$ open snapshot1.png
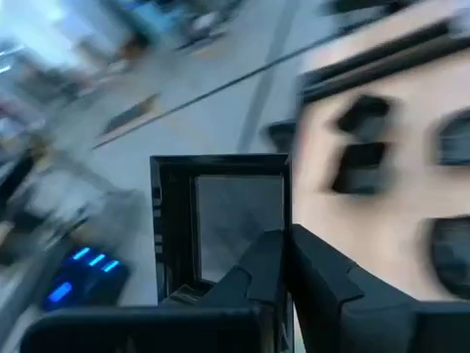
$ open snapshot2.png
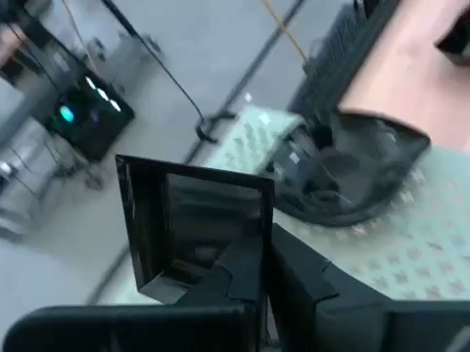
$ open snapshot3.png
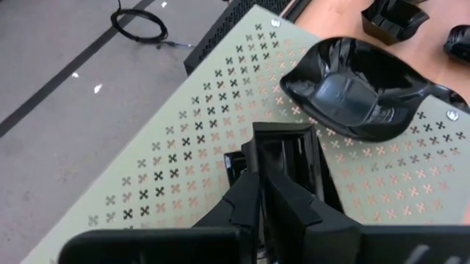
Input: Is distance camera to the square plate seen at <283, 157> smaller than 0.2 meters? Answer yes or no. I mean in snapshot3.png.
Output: yes
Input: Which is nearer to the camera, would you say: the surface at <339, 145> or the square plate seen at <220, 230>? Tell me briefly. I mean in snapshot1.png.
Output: Closer: the square plate seen at <220, 230>
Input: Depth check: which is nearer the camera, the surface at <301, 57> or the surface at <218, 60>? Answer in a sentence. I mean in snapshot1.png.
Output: The nearer one is the surface at <301, 57>.
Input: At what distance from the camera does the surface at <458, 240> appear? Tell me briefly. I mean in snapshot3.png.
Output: Depth: 0.04 meters.
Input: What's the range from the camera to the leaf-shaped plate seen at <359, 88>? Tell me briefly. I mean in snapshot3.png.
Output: 0.18 meters, roughly.
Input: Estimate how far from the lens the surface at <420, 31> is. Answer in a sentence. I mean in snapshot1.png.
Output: That's 0.53 meters.
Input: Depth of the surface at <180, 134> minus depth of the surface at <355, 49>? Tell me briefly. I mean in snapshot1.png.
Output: Roughly 2.50 meters farther from the camera.
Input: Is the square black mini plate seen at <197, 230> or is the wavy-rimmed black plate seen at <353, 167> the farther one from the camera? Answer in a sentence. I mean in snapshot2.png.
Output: The wavy-rimmed black plate is the more distant one.
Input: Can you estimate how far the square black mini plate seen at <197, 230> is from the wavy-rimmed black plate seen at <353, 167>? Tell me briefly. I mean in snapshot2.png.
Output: ~0.12 meters
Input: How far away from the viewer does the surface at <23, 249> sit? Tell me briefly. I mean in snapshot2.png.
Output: Roughly 2.18 meters.
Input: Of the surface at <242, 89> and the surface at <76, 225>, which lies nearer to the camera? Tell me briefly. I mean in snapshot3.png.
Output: Going with the surface at <76, 225>.
